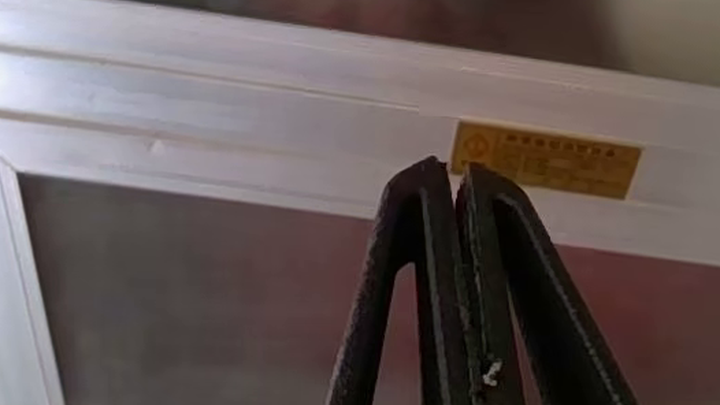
Operator: What's the camera's distance to the spot at (x=137, y=366) in cm?
Robot: About 58.6 centimeters.
Operator: What's the camera depth reading for the spot at (x=132, y=305) in cm?
Robot: About 54.9 centimeters.
Operator: Do you think the spot at (x=234, y=385) or the spot at (x=675, y=319) is closer to the camera?
Robot: The spot at (x=675, y=319).
Operator: What is the depth value of the spot at (x=646, y=33) in cm?
Robot: About 40.4 centimeters.
Operator: Tell me how far it is between the spot at (x=149, y=74) and the spot at (x=132, y=305). I need it in cm.
Robot: About 17.0 centimeters.
